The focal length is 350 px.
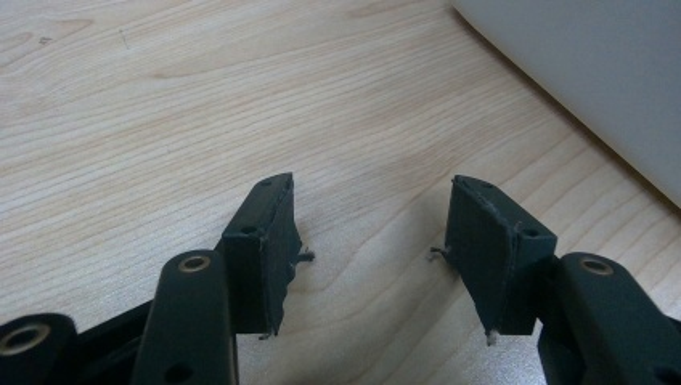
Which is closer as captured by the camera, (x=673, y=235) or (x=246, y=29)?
(x=673, y=235)

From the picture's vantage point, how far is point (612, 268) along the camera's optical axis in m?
0.065

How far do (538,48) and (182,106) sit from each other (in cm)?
13.7

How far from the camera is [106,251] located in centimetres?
10.6

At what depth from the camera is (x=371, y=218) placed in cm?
11.2

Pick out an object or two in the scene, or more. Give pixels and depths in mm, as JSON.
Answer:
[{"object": "box wall", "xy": [596, 72], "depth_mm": 114}]

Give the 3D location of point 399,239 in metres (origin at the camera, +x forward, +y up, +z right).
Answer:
(0.109, -0.015, 0.018)

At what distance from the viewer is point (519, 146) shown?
12.7 centimetres

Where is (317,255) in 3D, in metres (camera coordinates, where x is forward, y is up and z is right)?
(0.106, -0.019, -0.007)

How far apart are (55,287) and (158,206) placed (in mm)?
35

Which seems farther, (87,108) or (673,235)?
(87,108)

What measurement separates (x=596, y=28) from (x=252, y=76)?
4.77 inches

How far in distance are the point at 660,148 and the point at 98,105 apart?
196mm

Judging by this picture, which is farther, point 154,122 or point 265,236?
point 154,122

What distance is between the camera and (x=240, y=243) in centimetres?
6.8

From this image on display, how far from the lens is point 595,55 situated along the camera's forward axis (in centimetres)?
11.2

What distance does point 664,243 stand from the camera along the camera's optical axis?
0.109 metres

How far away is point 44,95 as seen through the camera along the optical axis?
0.448 feet
